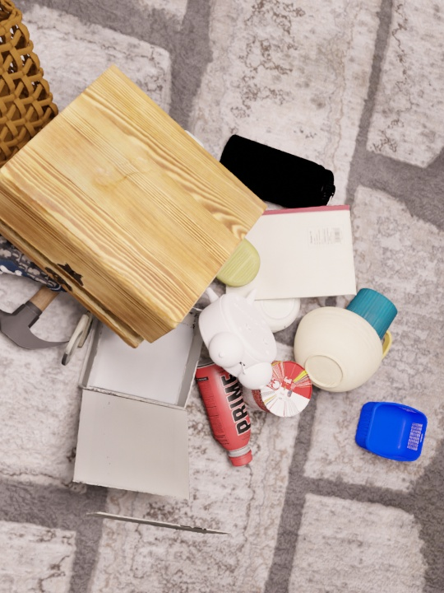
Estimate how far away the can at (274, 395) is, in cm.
121.1
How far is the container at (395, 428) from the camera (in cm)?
132.5
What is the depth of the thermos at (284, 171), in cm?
124.5
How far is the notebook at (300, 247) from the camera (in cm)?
122.2
